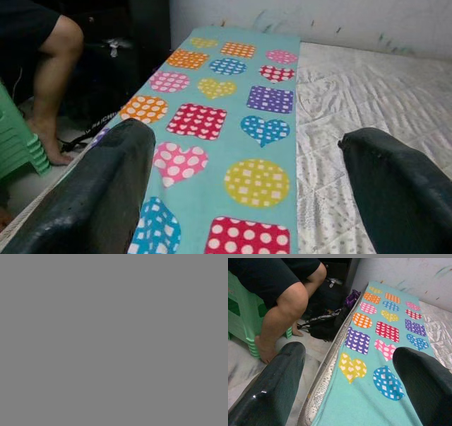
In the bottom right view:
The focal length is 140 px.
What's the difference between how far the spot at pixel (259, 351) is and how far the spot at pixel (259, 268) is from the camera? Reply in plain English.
About 30.1 centimeters further away.
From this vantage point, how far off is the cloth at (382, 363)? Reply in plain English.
Roughly 60.3 centimeters from the viewpoint.
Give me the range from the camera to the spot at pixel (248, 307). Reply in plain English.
73.2 centimeters.
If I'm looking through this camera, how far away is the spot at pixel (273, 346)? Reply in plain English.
Looks like 82.1 centimeters.
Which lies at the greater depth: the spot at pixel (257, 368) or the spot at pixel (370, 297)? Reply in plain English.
The spot at pixel (370, 297), by depth.
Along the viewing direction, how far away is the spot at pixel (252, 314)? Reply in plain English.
Roughly 76.1 centimeters from the viewpoint.
